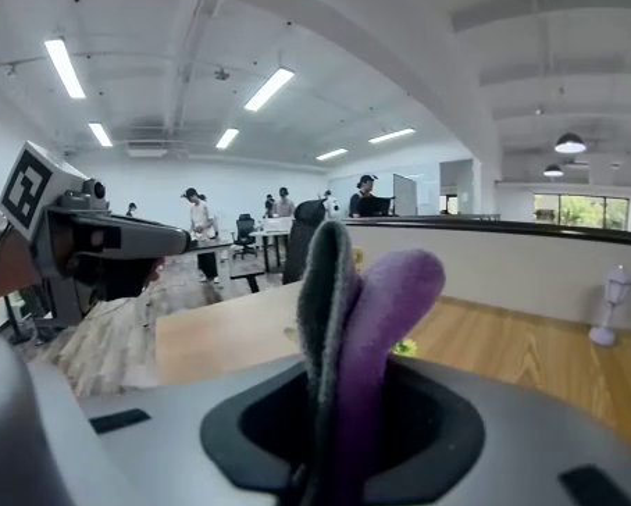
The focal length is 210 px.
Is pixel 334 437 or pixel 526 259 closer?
pixel 334 437

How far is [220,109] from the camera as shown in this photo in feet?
11.57

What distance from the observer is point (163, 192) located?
14.419 feet

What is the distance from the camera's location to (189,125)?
152.96 inches

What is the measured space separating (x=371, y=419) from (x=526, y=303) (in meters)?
0.67

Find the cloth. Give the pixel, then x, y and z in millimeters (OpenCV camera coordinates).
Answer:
[360, 339], at (16, 32, 72)

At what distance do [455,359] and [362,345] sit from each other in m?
0.39

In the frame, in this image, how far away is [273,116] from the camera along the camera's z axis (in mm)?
4039

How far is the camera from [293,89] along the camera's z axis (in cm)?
318.6

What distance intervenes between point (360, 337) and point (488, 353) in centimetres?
43.6

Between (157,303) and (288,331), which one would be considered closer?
(288,331)

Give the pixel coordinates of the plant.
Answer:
[403,349]

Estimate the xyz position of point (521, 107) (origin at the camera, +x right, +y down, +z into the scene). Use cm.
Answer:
(397.3, -291.4, 238.2)

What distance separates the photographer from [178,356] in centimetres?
39.3

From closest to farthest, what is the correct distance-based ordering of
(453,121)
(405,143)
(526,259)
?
(526,259)
(453,121)
(405,143)

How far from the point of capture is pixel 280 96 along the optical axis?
3.37 meters

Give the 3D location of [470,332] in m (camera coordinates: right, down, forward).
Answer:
(0.353, 0.191, 0.389)

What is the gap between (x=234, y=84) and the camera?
287.0 cm

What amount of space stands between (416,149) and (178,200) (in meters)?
5.96
